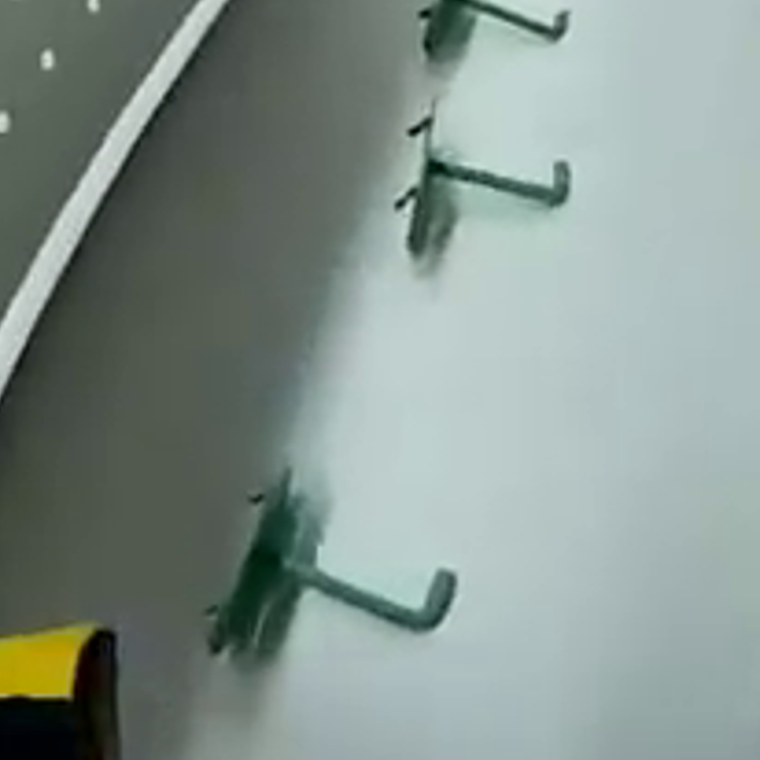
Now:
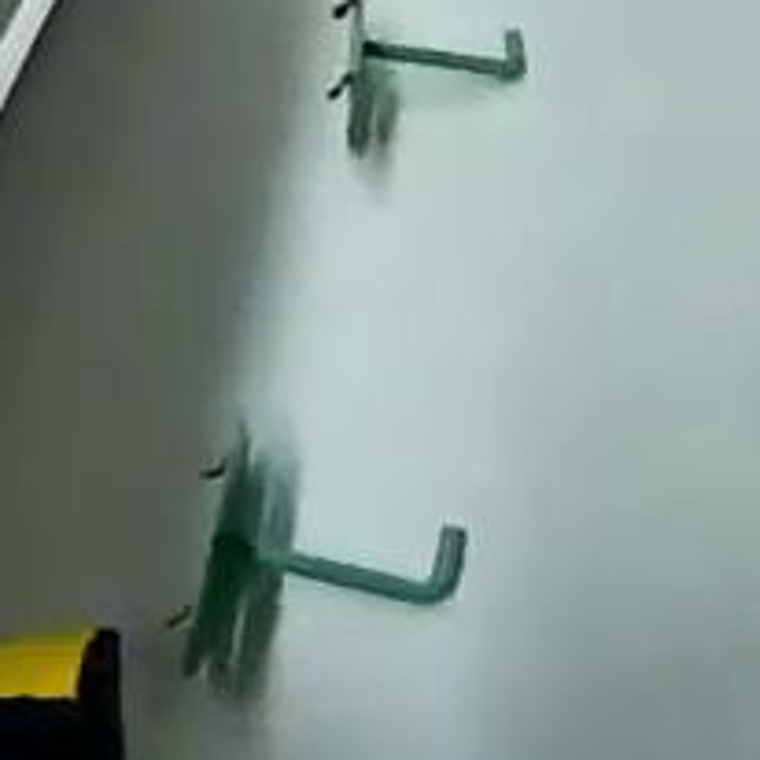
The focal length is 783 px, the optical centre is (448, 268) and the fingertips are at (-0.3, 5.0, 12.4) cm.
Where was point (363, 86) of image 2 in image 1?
[426, 199]
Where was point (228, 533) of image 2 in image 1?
[263, 548]
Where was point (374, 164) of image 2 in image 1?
[429, 266]
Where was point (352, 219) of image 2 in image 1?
[404, 310]
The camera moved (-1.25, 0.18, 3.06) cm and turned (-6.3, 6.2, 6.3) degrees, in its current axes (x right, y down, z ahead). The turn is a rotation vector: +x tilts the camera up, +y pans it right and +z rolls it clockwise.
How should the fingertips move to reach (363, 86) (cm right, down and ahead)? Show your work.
In image 1: (426, 199)
Lens distortion: small
Corrected for the turn = (426, 199) rotated by (6.3, -6.2, -6.3) degrees = (327, 118)
Parallax in x = 327 - 363 = -36 px
Pixels from centre = 327 - 448 = -121 px
Depth = (focal length · move right - pixels from centre · move ahead) / parallax = (783 · (-1.25) - (-121) · 3.06) / (-36) = (-978.75 - (-370.26)) / (-36) = -608.49 / (-36) = 16.9 cm
Right of the camera = (x - centre x) · depth / focal length = (363 - 448) · 16.9 / 783 = -1.8 cm
Down from the camera = (y - centre y) · depth / focal length = (86 - 268) · 16.9 / 783 = -3.9 cm
From the fingertips = (right, down, depth) - fingertips = (-1.8, -3.9, 16.9) - (-0.3, 5.0, 12.4) = (-1.5, -8.9, 4.5) cm
If I closed now, would that point be between the fingertips? no
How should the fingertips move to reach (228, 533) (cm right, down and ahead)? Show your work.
In image 1: (263, 548)
Lens distortion: too large to triangulate
Depth ≈ 12.2 cm
Right of the camera ≈ -3.7 cm
Down from the camera ≈ 4.4 cm
From the fingertips = (right, down, depth) - fingertips = (-3.7, 4.4, 12.2) - (-0.3, 5.0, 12.4) = (-3.4, -0.6, -0.2) cm
If I closed now, would that point be between the fingertips? maybe
